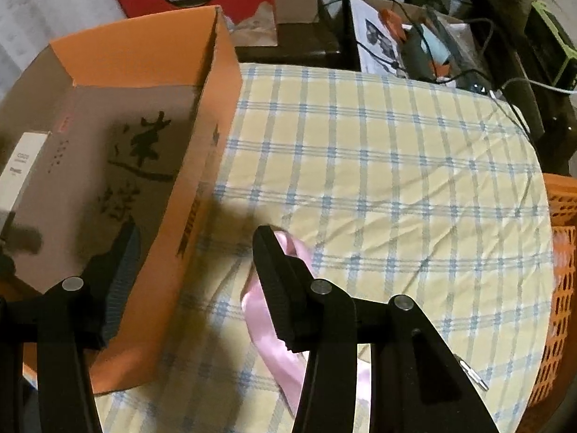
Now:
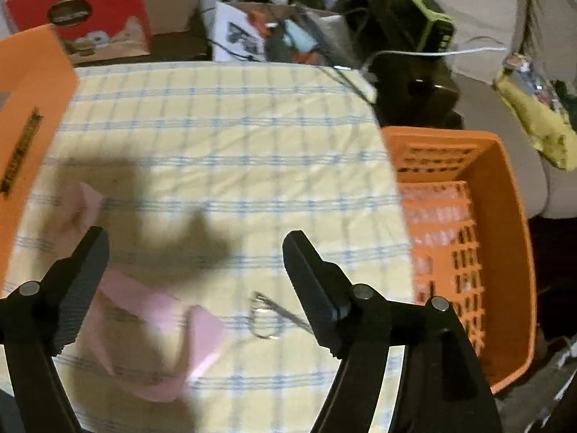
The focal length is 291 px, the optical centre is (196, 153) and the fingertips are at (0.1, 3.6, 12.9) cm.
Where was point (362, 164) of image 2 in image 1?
[534, 218]
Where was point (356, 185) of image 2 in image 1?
[530, 241]
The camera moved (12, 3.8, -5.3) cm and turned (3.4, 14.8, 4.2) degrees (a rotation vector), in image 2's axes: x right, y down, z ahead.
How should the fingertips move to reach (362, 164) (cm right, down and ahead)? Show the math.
In image 1: (534, 218)
Lens distortion: too large to triangulate
Estimated depth ≈ 24.0 cm
Right of the camera ≈ 15.6 cm
Down from the camera ≈ 1.0 cm
From the fingertips = (right, down, depth) - fingertips = (15.6, 1.0, 24.0) - (0.1, 3.6, 12.9) = (15.5, -2.6, 11.1) cm
Would closing now pinch that exact spot? no
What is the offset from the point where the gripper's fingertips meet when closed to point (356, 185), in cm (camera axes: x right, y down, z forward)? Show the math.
In image 1: (530, 241)
Lens distortion: too large to triangulate
Estimated depth ≈ 22.9 cm
Right of the camera ≈ 14.3 cm
Down from the camera ≈ 2.8 cm
From the fingertips = (right, down, depth) - fingertips = (14.3, 2.8, 22.9) - (0.1, 3.6, 12.9) = (14.2, -0.8, 10.0) cm
Would closing now pinch that exact spot? no
